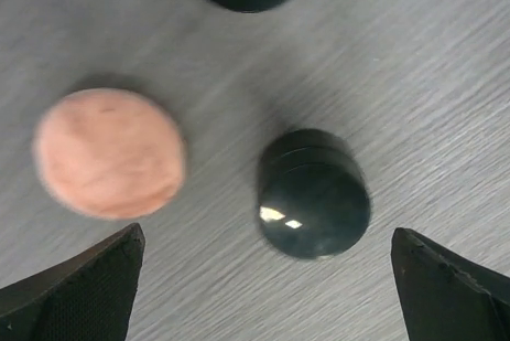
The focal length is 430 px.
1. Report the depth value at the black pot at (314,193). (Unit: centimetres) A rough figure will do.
Roughly 16 centimetres
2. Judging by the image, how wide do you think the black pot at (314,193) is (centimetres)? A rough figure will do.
Roughly 4 centimetres
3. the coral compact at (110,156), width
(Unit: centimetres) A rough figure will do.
Roughly 6 centimetres
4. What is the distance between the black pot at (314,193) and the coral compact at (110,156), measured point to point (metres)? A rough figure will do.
Roughly 0.08 metres
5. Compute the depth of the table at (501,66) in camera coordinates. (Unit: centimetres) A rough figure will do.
Roughly 17 centimetres
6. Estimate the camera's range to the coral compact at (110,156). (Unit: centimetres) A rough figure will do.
Roughly 17 centimetres
